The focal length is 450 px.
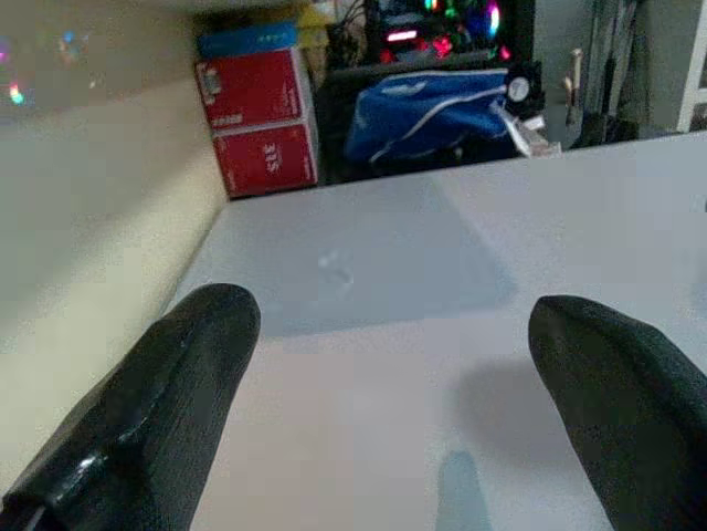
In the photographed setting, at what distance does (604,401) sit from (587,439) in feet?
0.034

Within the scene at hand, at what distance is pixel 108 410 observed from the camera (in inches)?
2.33

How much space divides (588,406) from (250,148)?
0.715 m

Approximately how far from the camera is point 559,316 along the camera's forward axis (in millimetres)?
91

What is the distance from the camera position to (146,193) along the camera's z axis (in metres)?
0.450

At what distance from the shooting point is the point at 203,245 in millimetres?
558

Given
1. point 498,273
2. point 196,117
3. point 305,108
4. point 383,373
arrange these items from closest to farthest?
point 383,373 → point 498,273 → point 196,117 → point 305,108

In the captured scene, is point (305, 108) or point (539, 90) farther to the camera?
point (539, 90)

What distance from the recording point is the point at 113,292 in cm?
36.1

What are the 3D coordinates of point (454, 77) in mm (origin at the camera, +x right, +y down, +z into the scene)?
(173, -335, 796)

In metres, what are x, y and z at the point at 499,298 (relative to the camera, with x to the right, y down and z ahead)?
(0.112, 0.026, 0.353)

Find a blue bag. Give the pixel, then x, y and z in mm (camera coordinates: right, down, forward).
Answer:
[436, 112], at (135, -261, 763)

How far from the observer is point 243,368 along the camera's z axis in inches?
3.77

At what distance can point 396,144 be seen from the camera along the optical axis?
0.812m

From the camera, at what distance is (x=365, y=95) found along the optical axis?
79.8 cm

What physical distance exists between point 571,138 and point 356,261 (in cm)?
60.3

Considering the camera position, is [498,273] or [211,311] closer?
[211,311]

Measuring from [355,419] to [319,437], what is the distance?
0.023 meters
